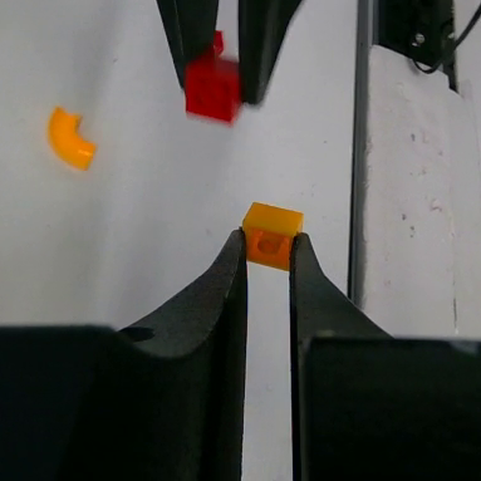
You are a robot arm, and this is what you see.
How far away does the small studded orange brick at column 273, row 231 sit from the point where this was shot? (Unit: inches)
5 in.

